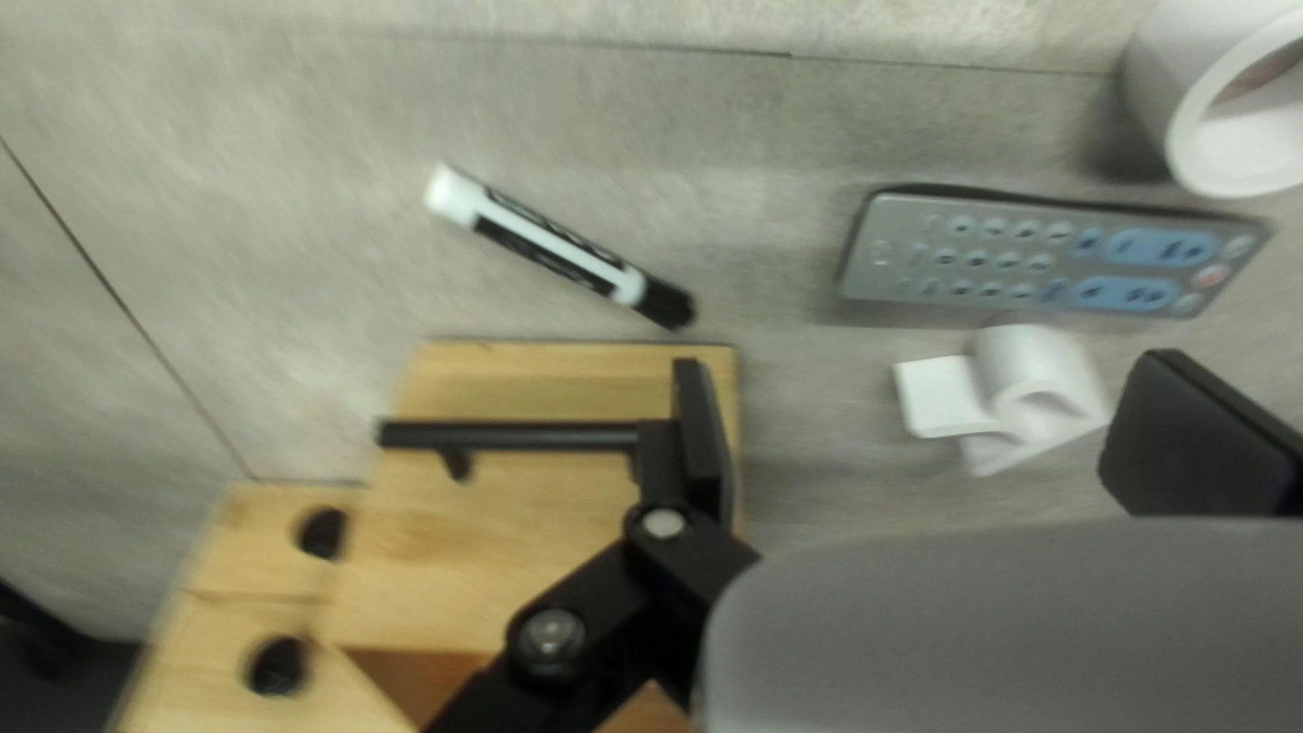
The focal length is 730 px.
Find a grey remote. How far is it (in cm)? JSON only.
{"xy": [974, 250], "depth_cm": 26.9}
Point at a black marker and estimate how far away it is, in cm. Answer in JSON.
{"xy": [463, 199], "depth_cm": 28.4}
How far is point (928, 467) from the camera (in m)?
0.417
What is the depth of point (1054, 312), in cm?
32.2
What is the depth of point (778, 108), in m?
0.261
